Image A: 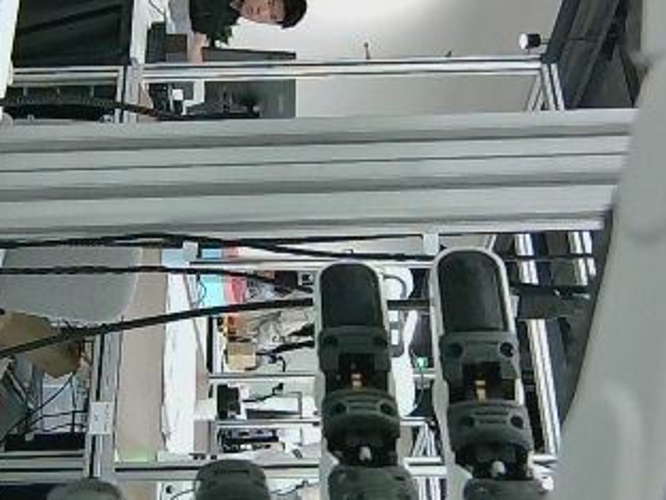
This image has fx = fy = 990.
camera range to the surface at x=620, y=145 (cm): 54.4
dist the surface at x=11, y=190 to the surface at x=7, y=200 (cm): 0.6
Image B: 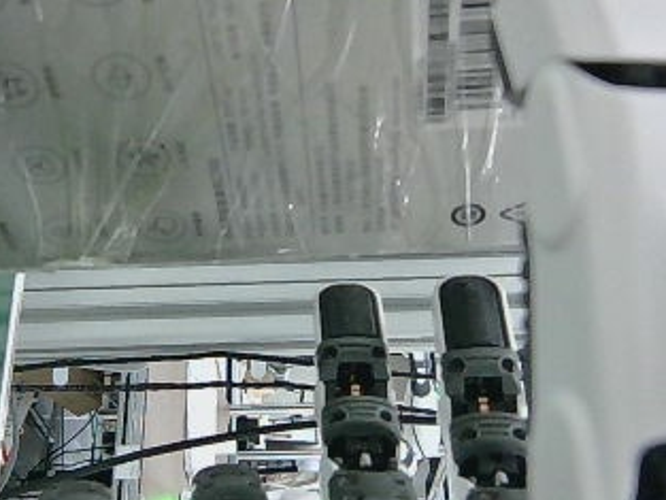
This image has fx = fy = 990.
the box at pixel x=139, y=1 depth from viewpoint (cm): 16.5
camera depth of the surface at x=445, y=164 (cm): 20.0
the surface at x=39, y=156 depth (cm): 18.9
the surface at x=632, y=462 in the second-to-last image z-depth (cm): 7.9
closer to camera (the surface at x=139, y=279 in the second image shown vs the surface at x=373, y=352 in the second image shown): surface at x=373, y=352 in the second image shown
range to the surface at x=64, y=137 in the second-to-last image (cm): 53.8
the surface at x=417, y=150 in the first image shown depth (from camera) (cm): 53.9
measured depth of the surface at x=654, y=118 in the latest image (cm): 8.7
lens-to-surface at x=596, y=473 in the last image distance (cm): 8.2
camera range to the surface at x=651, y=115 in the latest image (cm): 8.7
